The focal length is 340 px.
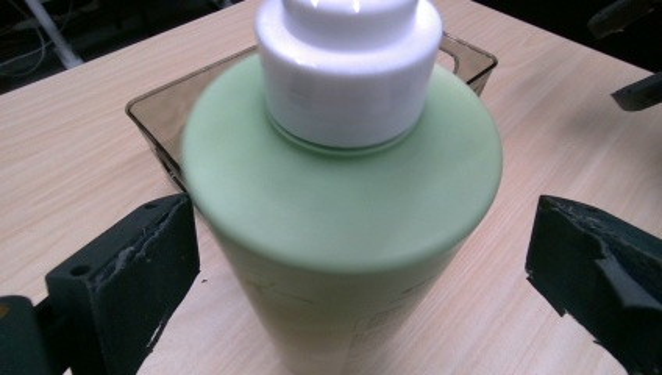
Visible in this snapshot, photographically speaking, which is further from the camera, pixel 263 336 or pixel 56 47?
pixel 56 47

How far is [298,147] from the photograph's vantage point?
75mm

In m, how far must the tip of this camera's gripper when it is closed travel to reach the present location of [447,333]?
0.161

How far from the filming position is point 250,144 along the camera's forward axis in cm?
7.7

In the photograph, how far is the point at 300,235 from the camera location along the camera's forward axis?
67mm

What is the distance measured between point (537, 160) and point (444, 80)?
0.288 metres

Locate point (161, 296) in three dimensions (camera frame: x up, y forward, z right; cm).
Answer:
(-2.4, 7.4, -3.7)

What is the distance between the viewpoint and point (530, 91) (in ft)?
1.269

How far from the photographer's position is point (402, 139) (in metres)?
0.076

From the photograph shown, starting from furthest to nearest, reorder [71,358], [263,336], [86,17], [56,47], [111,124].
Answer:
[86,17]
[56,47]
[111,124]
[263,336]
[71,358]

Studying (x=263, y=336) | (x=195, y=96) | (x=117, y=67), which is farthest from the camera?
(x=117, y=67)

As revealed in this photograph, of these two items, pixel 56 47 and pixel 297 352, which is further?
pixel 56 47

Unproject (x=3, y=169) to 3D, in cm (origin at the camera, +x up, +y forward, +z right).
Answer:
(1.7, 30.6, -29.7)

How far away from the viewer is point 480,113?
0.279ft

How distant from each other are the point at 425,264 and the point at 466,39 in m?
0.465

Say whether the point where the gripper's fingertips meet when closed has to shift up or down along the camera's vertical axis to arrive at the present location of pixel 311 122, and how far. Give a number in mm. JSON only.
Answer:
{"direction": "up", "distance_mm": 20}

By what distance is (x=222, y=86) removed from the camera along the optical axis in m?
0.090

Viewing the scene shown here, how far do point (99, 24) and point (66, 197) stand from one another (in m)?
1.726

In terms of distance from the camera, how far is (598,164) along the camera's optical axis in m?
0.322

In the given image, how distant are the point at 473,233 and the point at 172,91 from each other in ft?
0.865

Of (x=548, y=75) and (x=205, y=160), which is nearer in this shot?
(x=205, y=160)

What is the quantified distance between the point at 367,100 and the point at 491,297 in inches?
9.15

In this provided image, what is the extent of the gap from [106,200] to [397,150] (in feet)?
0.969

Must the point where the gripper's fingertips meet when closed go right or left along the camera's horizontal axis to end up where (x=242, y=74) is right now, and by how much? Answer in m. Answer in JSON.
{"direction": "left", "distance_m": 0.034}

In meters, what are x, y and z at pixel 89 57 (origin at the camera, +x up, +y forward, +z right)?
(0.559, 1.437, -1.032)

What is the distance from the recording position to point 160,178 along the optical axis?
0.302 meters

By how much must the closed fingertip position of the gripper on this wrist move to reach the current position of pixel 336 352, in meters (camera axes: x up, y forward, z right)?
(-0.055, 0.014, -0.008)
